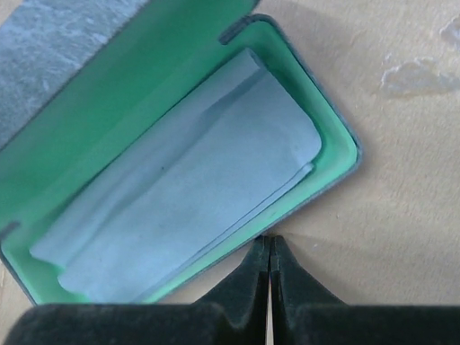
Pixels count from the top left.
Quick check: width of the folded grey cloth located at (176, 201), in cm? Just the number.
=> 5.4
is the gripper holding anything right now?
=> no, it doesn't look like anything is held between its fingers.
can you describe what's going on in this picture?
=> an open case with a green inside and a mottled grey lid is sitting on a beige surface, with a folded grey cloth lying in it. the black gripper comes in from the bottom of the view, with its tips by the edge of the case.
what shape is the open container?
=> it's a rectangle with rounded corners.
